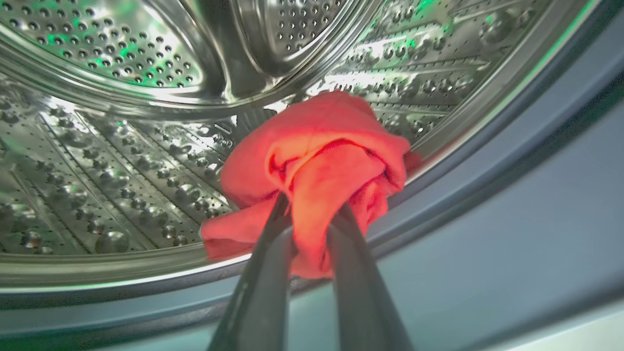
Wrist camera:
viewer distance to the spot at (481, 181): 13.6cm
the spot at (178, 291) camera depth: 14.8cm
the spot at (185, 296) depth value: 14.9cm
distance between the spot at (481, 181) and the spot at (180, 337): 18.4cm
the spot at (112, 306) depth estimate: 13.6cm
